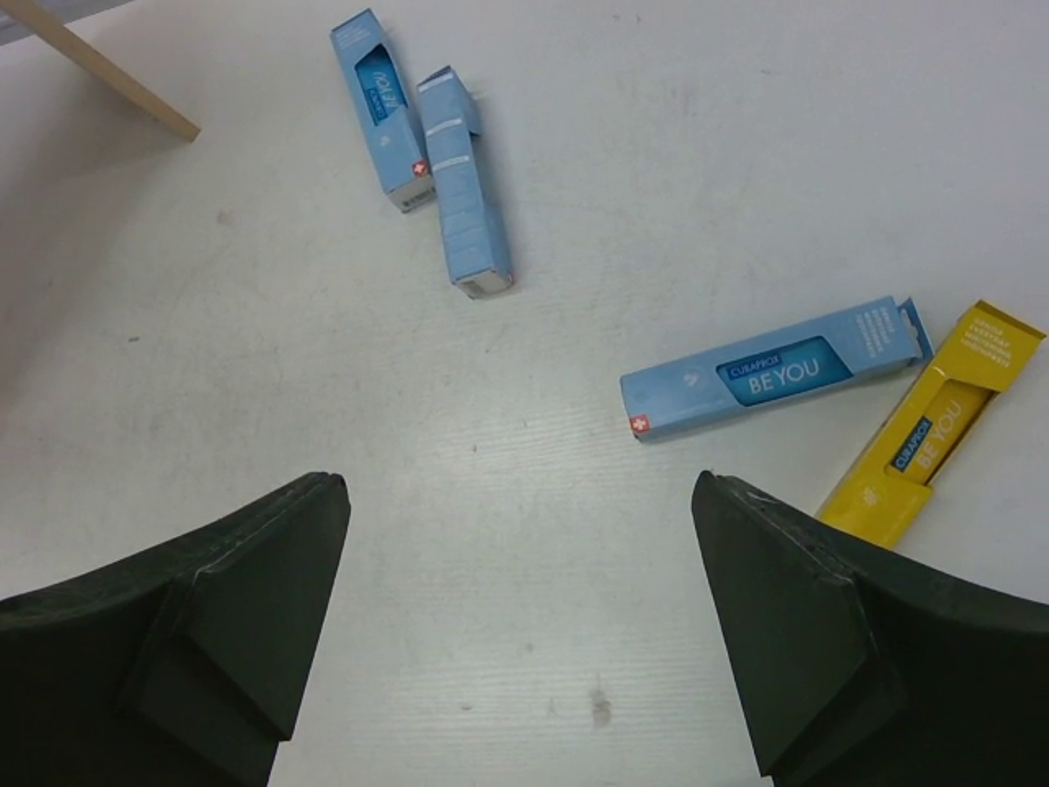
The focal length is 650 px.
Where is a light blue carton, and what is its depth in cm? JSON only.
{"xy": [471, 225], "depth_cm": 42.9}
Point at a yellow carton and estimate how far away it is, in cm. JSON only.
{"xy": [989, 348], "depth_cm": 33.2}
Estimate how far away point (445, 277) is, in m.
0.471
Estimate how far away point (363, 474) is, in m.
0.460
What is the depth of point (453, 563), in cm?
42.9
